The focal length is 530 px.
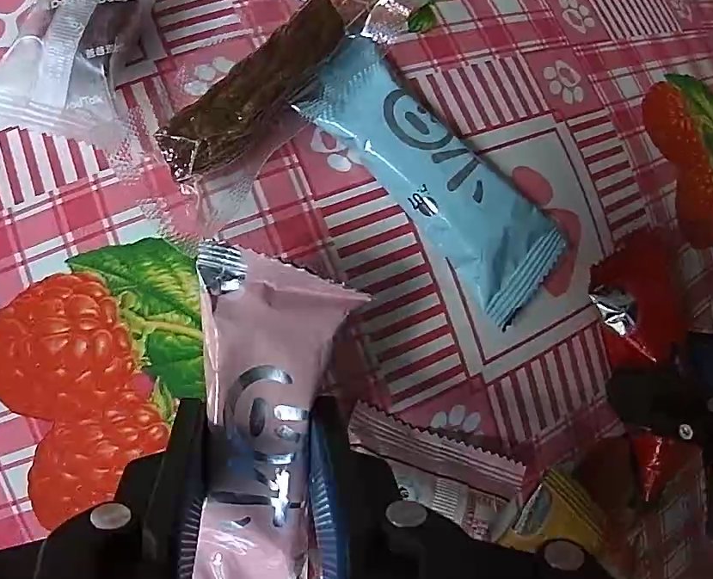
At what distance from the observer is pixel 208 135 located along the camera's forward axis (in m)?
0.124

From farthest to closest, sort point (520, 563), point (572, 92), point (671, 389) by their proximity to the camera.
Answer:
point (572, 92)
point (671, 389)
point (520, 563)

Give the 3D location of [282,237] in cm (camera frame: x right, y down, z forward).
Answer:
(-2.0, -1.4, 14.4)

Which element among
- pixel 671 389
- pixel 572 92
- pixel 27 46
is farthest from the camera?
pixel 572 92

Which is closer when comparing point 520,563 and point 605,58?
point 520,563

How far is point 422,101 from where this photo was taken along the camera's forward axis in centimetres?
16.1

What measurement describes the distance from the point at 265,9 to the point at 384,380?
0.119 m

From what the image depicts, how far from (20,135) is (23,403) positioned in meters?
0.077

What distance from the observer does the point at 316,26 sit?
0.138m

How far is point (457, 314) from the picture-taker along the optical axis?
156mm

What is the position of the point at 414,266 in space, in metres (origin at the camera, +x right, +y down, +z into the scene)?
(0.017, -0.007, 0.154)

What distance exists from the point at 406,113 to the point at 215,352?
0.085m

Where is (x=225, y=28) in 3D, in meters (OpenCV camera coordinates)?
(-0.037, -0.080, 0.144)

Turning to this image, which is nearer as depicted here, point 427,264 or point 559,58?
point 427,264

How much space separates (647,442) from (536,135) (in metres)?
0.117

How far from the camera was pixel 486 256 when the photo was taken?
0.480 feet

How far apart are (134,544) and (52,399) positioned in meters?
0.070

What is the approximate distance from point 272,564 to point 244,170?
102mm

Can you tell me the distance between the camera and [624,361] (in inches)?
6.58

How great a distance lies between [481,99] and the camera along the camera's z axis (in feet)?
0.551

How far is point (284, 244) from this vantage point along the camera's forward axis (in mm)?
144

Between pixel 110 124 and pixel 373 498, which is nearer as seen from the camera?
pixel 373 498

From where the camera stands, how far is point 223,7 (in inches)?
5.69
